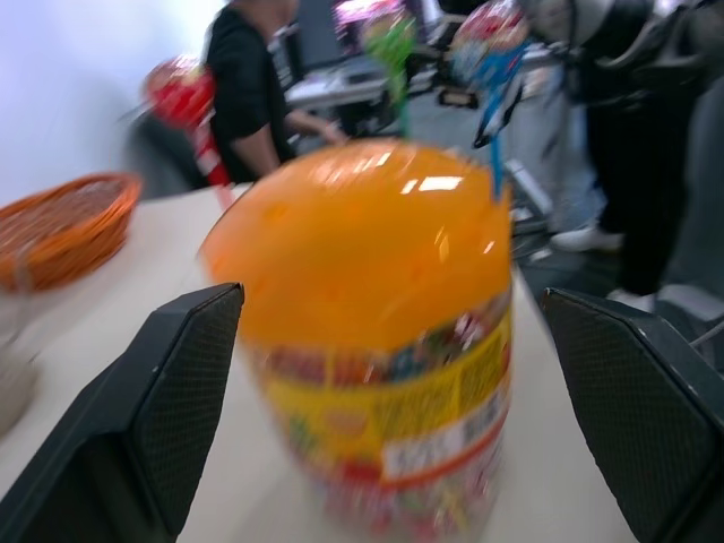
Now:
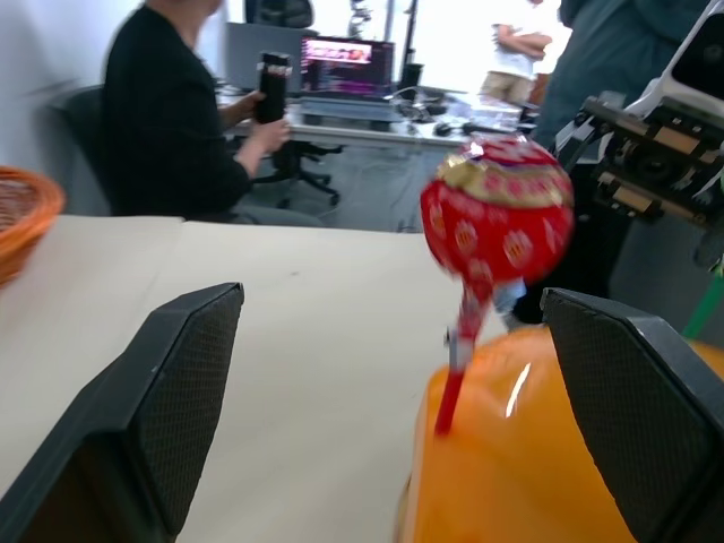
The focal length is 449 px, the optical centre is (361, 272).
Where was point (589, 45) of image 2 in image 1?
out of view
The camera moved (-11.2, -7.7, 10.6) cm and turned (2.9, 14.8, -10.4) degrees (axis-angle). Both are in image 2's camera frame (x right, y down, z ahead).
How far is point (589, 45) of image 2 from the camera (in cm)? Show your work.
In image 1: out of view, so can't triangulate
Depth ≈ 92.5 cm
